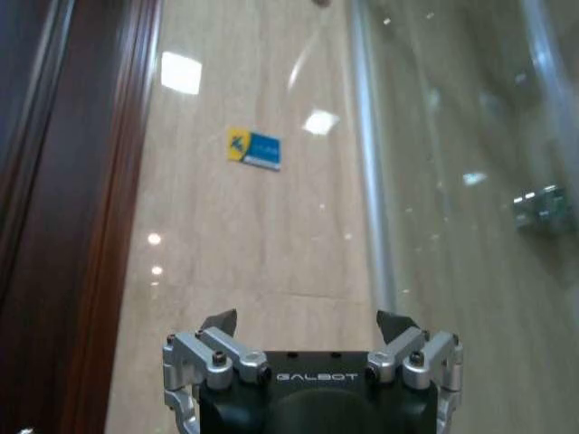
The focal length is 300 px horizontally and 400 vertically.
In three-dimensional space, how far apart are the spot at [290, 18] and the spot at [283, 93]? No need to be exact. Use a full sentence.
Between the spot at [290, 18] and the spot at [283, 93], the distance is 9 in.
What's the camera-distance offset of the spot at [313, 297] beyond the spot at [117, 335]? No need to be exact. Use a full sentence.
The additional distance from the camera to the spot at [313, 297], beyond the spot at [117, 335], is 7 in.
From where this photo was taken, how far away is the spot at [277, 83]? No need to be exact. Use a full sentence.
In camera coordinates, the spot at [277, 83] has a depth of 33 in.
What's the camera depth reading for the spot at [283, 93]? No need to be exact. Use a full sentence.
The distance from the camera to the spot at [283, 93] is 33 in.
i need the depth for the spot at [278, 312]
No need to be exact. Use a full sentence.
The spot at [278, 312] has a depth from the camera of 26 in.
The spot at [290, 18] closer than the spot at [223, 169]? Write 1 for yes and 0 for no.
0
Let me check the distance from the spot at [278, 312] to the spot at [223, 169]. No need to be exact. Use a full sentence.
The spot at [223, 169] lies at a distance from the spot at [278, 312] of about 11 in.
